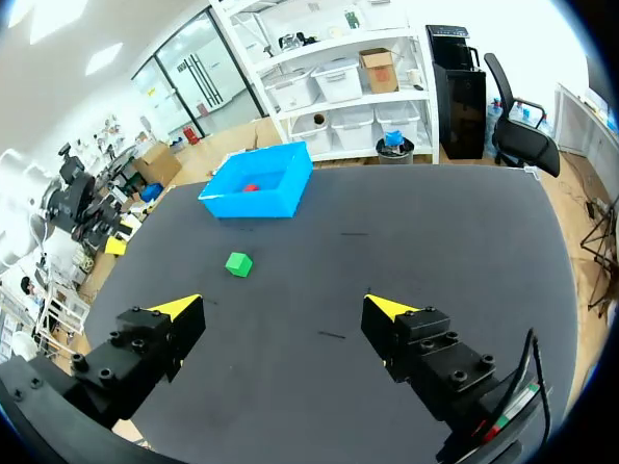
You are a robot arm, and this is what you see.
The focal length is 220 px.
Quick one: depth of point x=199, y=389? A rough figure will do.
24 centimetres
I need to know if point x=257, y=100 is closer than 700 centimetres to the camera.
yes
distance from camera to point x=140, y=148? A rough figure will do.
301 centimetres
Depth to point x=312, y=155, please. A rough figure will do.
167 centimetres
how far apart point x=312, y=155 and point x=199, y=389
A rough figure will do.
167 centimetres
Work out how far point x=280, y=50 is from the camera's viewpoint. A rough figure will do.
114 centimetres
